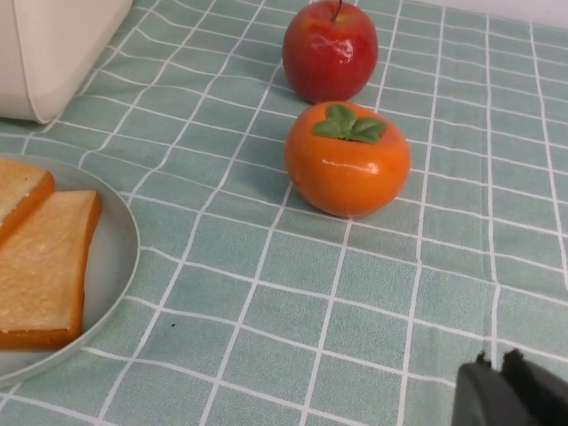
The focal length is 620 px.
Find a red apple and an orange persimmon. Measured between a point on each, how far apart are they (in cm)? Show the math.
Red apple: pixel (329, 42), depth: about 49.0 cm
Orange persimmon: pixel (347, 148), depth: about 39.7 cm
Difference in the image plane: about 10.0 cm
Depth difference = 49.0 - 39.7 = 9.3 cm
Straight-line distance = sqrt(difference in the image plane^2 + depth difference^2) = sqrt(10.0^2 + 9.3^2) = 13.7 cm
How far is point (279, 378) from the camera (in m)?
0.333
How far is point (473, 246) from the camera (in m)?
0.421
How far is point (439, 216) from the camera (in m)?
0.442
